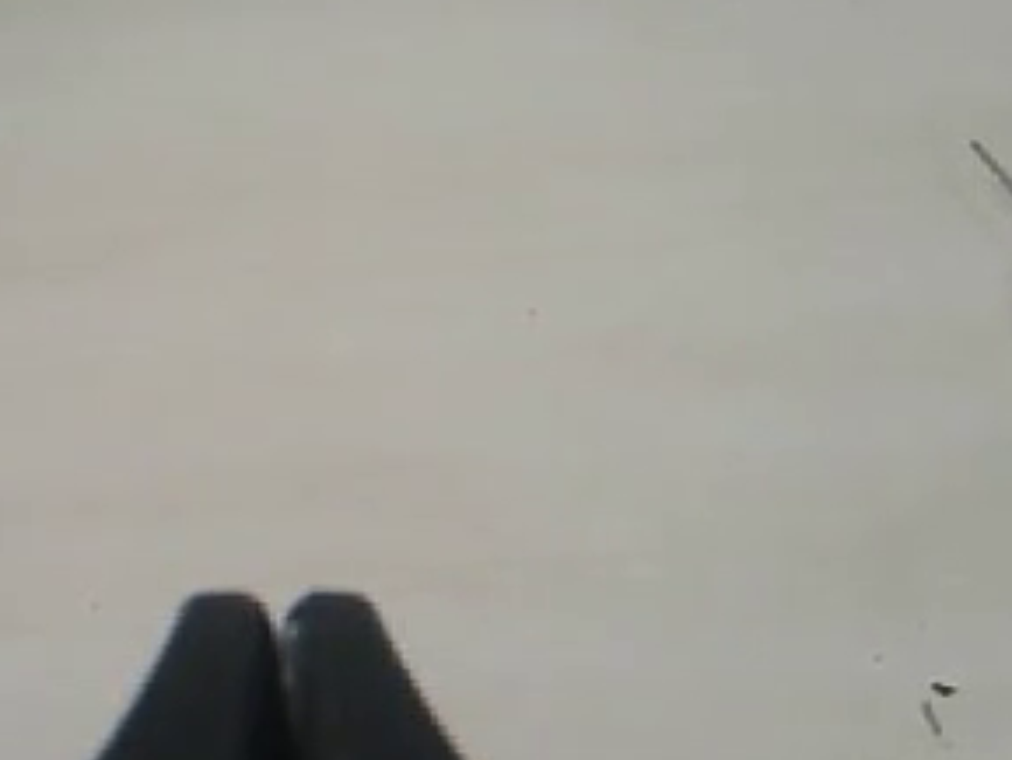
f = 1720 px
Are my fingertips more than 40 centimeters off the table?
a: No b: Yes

a

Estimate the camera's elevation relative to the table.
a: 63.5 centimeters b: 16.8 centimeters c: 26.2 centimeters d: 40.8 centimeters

c

